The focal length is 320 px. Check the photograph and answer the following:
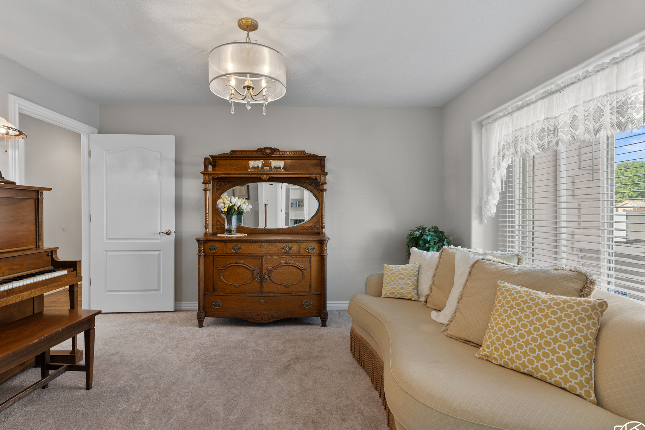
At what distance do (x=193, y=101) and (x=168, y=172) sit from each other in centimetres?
86

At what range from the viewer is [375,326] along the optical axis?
2163 millimetres

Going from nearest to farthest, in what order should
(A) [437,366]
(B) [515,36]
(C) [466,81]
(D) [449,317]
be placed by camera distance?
1. (A) [437,366]
2. (D) [449,317]
3. (B) [515,36]
4. (C) [466,81]

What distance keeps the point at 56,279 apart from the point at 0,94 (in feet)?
5.32

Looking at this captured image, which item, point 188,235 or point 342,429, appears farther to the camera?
point 188,235

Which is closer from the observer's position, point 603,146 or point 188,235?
point 603,146

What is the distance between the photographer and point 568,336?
55.7 inches

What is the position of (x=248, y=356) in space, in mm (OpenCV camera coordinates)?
(-600, 1137, 2555)

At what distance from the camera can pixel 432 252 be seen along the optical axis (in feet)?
8.81

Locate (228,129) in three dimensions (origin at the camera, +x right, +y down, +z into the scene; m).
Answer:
(-1.12, -1.02, 3.78)

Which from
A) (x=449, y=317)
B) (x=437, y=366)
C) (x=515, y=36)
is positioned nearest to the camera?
(x=437, y=366)

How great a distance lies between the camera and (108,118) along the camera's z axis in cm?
369

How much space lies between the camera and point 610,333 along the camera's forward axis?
4.60 ft

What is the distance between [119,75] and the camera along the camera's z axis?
2889mm

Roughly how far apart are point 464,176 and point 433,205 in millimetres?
616

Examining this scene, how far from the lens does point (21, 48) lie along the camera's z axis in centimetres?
236

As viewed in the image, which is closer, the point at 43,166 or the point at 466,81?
the point at 466,81

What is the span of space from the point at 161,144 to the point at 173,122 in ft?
1.11

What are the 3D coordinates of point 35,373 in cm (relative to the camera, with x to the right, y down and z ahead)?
(-204, 113, 220)

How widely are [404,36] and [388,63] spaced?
416 mm

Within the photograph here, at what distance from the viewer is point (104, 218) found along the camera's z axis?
3510 millimetres

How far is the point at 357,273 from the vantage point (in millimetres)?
3941

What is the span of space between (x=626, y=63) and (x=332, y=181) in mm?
2603
